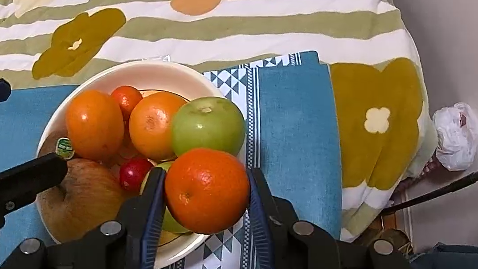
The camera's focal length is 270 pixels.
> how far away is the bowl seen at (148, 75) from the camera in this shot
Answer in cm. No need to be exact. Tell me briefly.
Roughly 27cm.
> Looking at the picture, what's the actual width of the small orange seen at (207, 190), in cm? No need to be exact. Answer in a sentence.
It's about 3cm across.
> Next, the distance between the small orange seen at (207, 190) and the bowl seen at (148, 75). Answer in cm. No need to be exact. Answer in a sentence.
My estimate is 20cm.
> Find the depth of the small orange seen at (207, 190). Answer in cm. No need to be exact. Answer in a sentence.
I'd estimate 10cm.
